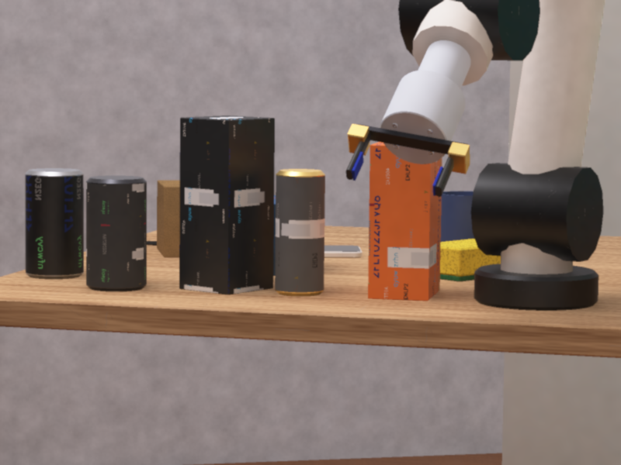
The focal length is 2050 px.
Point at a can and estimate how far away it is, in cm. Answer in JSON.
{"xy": [116, 233], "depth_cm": 221.0}
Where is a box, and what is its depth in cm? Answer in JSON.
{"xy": [403, 228], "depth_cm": 217.1}
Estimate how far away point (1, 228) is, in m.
4.917
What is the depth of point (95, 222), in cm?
221.5
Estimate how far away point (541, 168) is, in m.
2.132
